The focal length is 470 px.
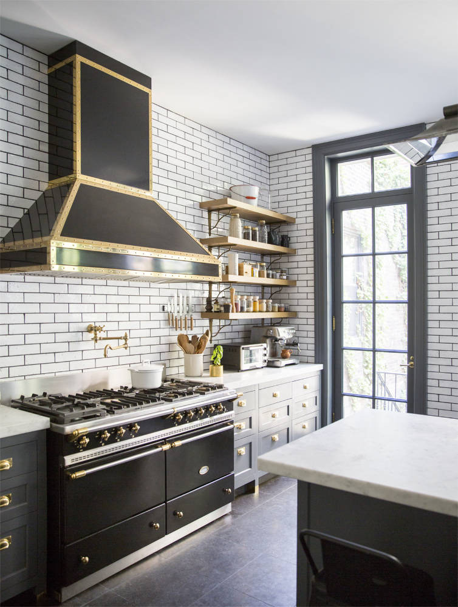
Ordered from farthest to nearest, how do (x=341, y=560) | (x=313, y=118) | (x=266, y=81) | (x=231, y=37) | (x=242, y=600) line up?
(x=313, y=118) > (x=266, y=81) > (x=231, y=37) > (x=242, y=600) > (x=341, y=560)

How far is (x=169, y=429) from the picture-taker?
302cm

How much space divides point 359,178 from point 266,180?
106 centimetres

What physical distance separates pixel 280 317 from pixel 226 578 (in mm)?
2732

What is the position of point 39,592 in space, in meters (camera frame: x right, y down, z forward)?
(-0.98, 1.50, 2.45)

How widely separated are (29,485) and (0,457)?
0.24 meters

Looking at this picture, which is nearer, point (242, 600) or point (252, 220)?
point (242, 600)

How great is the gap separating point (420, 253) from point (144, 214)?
2704mm

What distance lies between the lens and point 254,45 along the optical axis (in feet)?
10.1

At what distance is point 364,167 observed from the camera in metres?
4.95

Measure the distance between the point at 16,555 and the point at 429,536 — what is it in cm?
193

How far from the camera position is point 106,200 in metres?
2.98

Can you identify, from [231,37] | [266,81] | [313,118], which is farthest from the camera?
[313,118]

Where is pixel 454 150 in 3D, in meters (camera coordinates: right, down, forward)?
(1.05, -0.72, 2.20)

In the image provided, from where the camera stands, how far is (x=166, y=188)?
13.4ft

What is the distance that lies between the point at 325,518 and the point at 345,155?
4.04 metres

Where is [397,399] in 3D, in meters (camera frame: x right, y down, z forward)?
(1.68, 0.96, 4.69)

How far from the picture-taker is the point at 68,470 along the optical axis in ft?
8.03

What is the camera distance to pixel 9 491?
2.31 m

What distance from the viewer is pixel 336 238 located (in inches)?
201

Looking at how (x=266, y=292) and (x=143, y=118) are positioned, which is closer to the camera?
(x=143, y=118)

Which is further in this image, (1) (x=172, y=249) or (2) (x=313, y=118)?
(2) (x=313, y=118)

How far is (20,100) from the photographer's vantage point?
9.80ft
